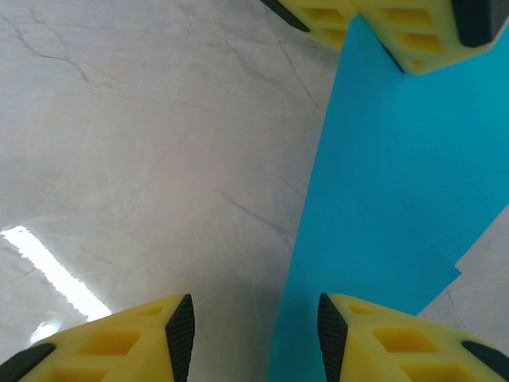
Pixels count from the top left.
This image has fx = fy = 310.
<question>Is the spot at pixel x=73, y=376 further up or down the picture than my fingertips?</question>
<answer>down</answer>
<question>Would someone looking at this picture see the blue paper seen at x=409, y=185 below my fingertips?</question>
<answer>no</answer>
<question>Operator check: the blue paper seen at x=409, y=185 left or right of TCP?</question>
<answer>right</answer>
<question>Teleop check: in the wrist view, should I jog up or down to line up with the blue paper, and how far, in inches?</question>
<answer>0.9 in up</answer>
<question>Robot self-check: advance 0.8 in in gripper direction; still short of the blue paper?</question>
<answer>yes</answer>
